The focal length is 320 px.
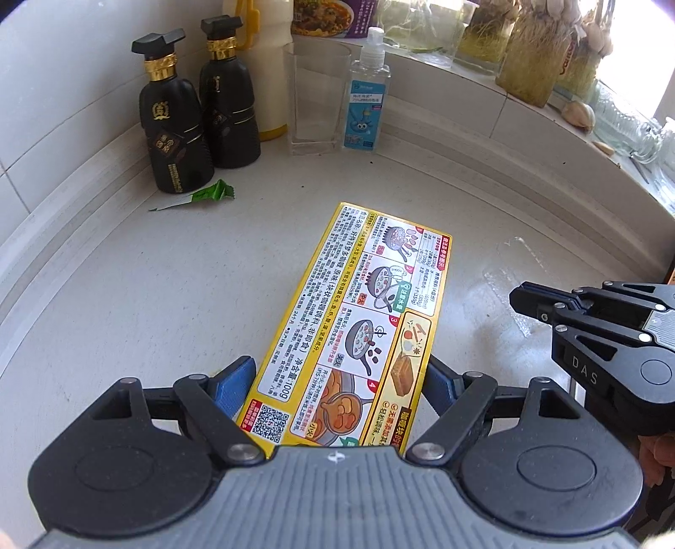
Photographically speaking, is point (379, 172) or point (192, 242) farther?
point (379, 172)

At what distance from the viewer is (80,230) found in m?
0.190

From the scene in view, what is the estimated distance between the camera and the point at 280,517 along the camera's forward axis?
40 millimetres

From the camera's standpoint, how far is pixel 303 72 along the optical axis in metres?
0.267

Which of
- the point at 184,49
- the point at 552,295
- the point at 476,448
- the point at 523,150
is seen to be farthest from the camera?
the point at 523,150

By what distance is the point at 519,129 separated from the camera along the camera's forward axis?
265 mm

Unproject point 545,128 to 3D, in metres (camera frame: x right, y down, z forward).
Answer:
(0.212, -0.165, 0.248)

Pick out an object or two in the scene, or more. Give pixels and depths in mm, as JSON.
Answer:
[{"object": "curry box", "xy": [359, 313], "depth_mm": 138}]

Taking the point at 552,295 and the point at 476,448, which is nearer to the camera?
the point at 476,448

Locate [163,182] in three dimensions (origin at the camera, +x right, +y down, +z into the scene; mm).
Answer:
(-163, -92, 234)

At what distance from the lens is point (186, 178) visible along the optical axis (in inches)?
9.41

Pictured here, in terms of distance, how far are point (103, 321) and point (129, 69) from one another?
0.217m

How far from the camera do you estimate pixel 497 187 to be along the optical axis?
317mm

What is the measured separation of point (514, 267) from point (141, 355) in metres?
0.320

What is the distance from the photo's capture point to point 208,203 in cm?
24.9

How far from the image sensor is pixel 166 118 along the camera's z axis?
189 millimetres

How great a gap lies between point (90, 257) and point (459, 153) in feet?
1.250

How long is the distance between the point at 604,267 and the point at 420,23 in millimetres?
371
